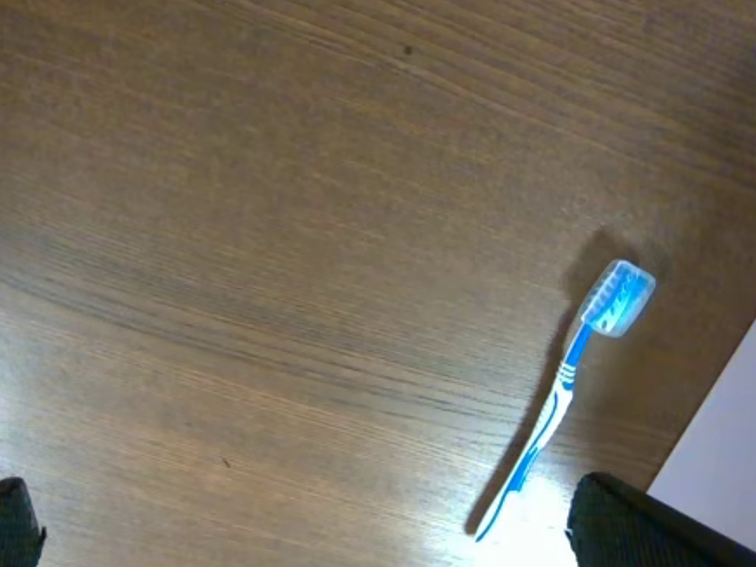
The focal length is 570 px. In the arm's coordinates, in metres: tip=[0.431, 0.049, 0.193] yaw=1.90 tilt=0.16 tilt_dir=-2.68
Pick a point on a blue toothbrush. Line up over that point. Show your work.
Blue toothbrush: pixel (623, 290)
Spot straight below the gripper: (317, 257)
Offset right in the picture: about 0.152 m
Offset up in the picture: about -0.011 m
Picture right, in the arm's axes = (cos(yaw), sin(yaw)) = (cos(1.90), sin(1.90)) = (-0.323, 0.946)
Picture up, in the arm's axes = (-sin(yaw), cos(yaw)) = (-0.946, -0.323)
Move = offset right * picture right + offset up * picture up = 0.152 * (-0.323, 0.946) + (-0.011) * (-0.946, -0.323) = (-0.039, 0.147) m
Goal = tip + move = (0.431, 0.049) + (-0.039, 0.147) = (0.392, 0.196) m
Distance to move = sqrt((-0.039)^2 + 0.147^2) = 0.152 m
Already lined up (within 0.02 m)? 0.152 >= 0.02, so no
